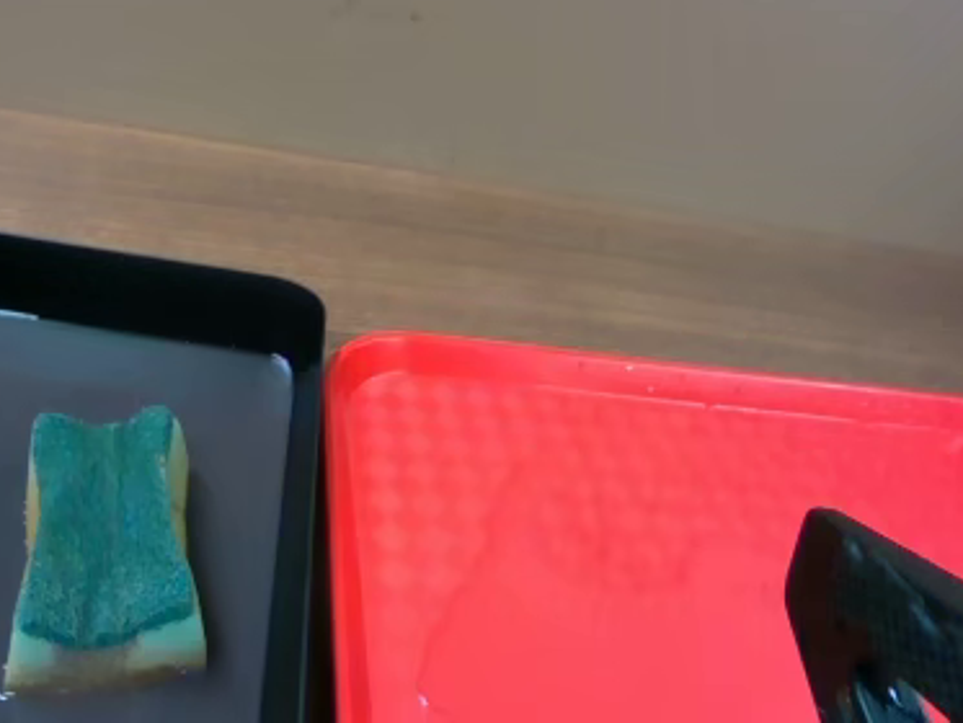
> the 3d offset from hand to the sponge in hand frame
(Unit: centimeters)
left by 7.6 cm, then down by 12.5 cm, then forward by 9.5 cm
